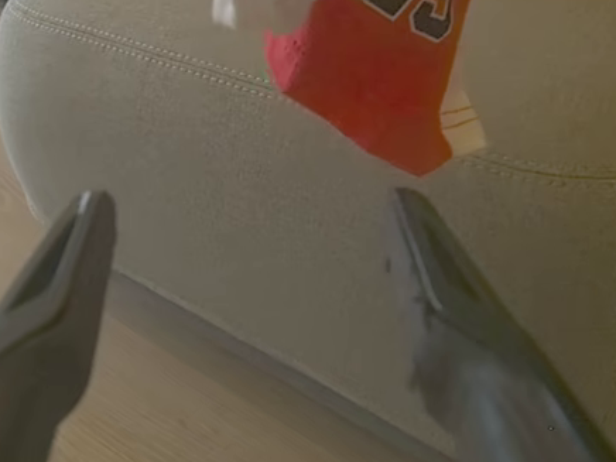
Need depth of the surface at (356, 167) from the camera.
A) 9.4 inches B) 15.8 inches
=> B
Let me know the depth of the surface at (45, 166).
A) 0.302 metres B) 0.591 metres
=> B
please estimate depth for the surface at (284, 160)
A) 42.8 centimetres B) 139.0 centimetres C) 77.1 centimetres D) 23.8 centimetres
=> A
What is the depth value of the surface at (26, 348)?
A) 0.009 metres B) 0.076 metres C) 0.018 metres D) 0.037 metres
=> B
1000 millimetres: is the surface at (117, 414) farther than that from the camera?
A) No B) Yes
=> A
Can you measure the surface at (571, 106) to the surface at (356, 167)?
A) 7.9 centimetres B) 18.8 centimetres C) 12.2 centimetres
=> C
